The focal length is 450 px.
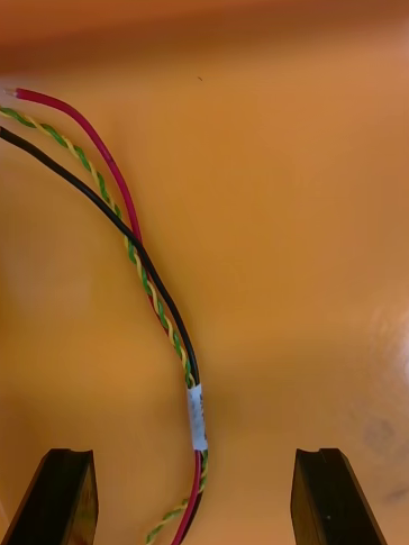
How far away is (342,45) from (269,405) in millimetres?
103

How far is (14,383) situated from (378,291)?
112mm

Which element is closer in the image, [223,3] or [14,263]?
[223,3]

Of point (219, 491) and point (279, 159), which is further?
point (219, 491)

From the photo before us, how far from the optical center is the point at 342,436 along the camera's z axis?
0.146 m

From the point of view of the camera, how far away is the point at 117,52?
3.97 inches

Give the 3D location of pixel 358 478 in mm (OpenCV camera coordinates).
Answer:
(52, 69, 154)

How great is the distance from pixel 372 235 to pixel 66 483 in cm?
9.4

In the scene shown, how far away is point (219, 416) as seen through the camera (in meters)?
0.143

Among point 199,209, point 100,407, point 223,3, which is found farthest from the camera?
point 100,407

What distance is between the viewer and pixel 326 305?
12.8cm

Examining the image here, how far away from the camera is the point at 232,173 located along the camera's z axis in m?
0.113

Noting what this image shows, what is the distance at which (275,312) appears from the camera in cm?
12.9

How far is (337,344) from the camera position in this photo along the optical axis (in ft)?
0.436

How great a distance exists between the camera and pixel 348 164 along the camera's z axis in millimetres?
112

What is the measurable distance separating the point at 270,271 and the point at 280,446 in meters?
0.062

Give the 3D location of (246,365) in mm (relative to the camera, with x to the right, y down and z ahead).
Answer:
(13, 28, 136)

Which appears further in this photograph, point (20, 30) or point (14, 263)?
point (14, 263)

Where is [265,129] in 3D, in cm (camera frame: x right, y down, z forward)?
(1.5, -3.5, 10.8)

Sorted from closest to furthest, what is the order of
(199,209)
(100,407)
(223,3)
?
1. (223,3)
2. (199,209)
3. (100,407)

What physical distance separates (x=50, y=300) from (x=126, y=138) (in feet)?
0.168

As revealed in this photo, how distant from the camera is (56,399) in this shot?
140mm

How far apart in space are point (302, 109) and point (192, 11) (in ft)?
0.113
